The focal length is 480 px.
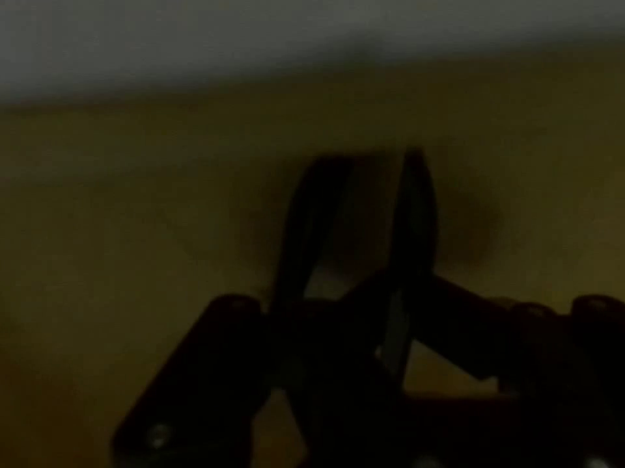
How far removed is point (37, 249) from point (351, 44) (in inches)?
4.90

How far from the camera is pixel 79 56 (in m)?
0.154

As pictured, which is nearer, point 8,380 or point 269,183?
point 269,183

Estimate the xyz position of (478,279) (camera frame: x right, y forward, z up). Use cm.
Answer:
(6.2, 17.8, -1.7)

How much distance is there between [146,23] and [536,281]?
0.163 meters

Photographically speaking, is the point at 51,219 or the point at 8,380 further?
the point at 8,380

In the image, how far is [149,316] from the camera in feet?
0.564

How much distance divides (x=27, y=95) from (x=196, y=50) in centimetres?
5.9

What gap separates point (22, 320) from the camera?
0.168 meters

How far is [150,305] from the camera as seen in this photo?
0.558 ft

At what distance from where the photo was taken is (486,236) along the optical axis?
169 millimetres

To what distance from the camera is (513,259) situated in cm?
17.4

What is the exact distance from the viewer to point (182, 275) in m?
0.165

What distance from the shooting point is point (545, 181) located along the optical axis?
0.160 meters

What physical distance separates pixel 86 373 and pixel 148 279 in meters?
0.049

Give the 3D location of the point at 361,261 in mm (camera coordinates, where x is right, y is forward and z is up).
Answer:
(17, 169, -10)

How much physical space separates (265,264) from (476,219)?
0.245 feet

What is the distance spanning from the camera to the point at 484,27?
0.162 meters

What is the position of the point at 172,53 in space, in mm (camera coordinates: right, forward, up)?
(-46, 156, 59)

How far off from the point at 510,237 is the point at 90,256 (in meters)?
0.144
